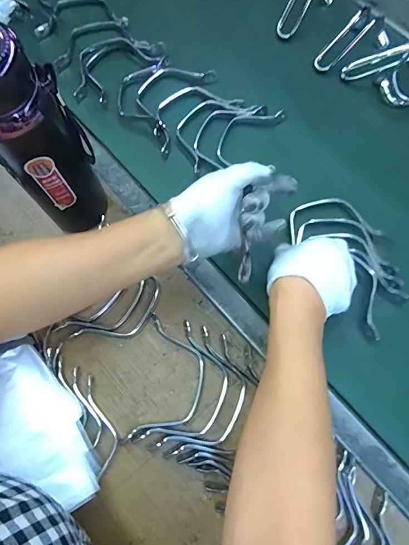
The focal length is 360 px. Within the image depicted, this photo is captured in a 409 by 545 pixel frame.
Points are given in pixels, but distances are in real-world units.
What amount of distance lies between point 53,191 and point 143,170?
161 millimetres

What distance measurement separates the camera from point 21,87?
0.968 ft

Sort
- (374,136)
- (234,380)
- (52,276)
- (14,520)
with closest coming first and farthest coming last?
(14,520), (52,276), (234,380), (374,136)

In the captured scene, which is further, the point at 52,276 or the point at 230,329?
the point at 230,329

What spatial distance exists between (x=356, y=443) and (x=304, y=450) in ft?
0.547

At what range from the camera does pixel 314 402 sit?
0.945 feet

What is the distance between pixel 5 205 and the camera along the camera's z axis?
1.599ft

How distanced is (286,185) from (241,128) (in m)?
0.192

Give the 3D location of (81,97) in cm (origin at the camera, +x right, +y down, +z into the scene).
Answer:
(-18.3, -25.9, 54.0)

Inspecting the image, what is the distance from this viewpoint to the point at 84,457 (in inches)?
13.88

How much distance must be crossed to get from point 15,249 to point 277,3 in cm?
58.9

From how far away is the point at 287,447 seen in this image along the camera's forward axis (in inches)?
10.56

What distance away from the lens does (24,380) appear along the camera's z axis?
0.363m

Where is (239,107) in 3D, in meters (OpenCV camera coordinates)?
(0.050, -0.238, 0.533)

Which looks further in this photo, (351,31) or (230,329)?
(351,31)

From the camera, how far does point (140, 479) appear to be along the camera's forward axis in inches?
15.00

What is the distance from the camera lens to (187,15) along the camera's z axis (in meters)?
0.669

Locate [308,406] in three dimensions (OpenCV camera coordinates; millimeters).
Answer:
(82, 106, 285)

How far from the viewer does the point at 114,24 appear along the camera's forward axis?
1.923ft

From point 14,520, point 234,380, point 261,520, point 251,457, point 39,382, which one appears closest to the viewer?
point 14,520

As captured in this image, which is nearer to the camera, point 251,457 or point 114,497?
point 251,457

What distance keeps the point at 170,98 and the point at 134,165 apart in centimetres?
12.2

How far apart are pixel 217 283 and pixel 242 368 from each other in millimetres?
107
